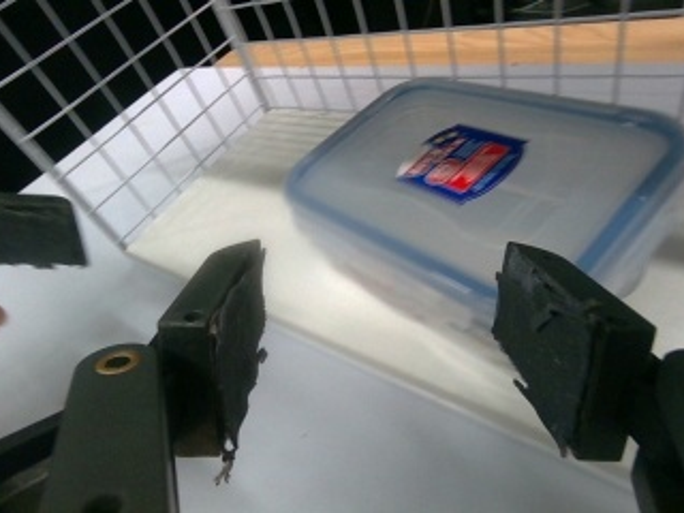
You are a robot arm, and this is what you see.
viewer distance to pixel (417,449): 16.6 cm
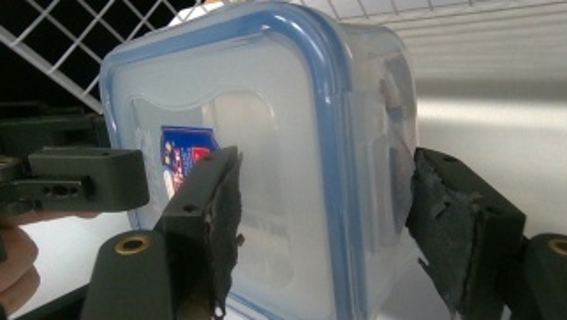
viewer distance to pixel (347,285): 8.5 cm
